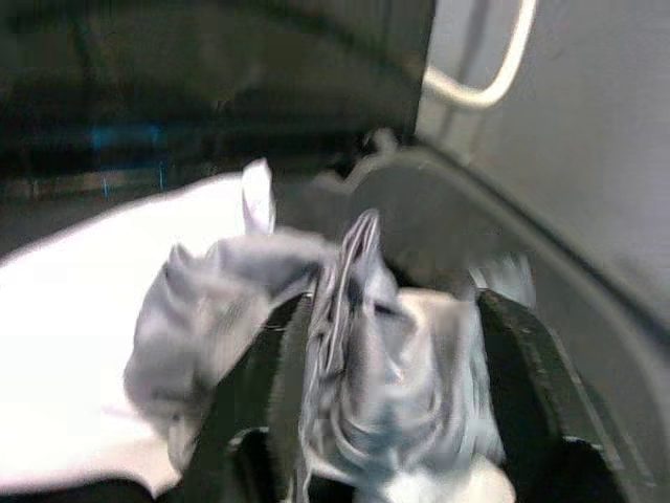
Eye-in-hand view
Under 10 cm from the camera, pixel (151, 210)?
no
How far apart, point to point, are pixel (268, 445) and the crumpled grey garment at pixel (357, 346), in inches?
~2.6 in
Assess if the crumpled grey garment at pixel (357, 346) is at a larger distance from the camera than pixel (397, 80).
no
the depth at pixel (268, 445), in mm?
~70 mm
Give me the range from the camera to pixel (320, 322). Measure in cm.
~13.3 cm
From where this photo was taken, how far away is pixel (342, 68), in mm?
~314 mm
